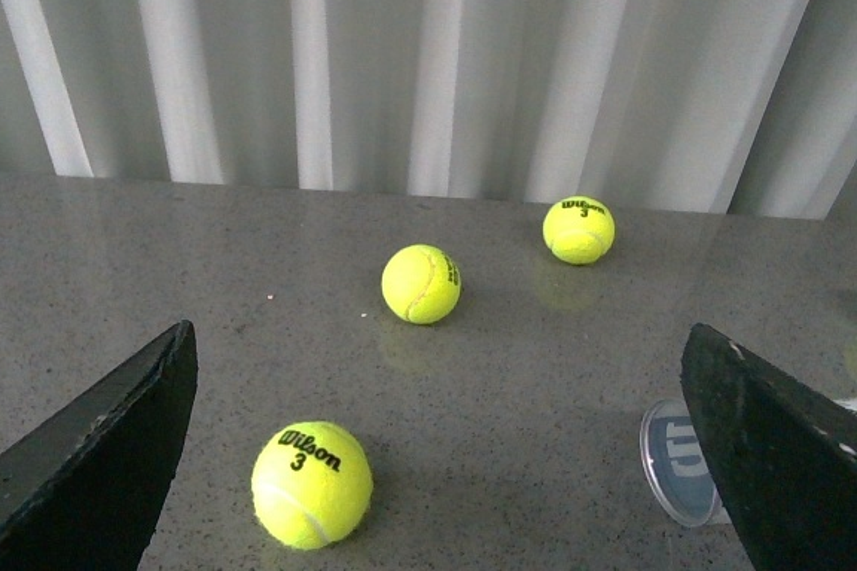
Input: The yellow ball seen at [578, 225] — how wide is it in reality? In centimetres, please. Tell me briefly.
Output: Probably around 6.6 centimeters.
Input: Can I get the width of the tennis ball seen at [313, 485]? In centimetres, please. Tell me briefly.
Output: Maybe 6.6 centimeters.
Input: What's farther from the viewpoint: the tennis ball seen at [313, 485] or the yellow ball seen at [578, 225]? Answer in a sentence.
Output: It's the yellow ball.
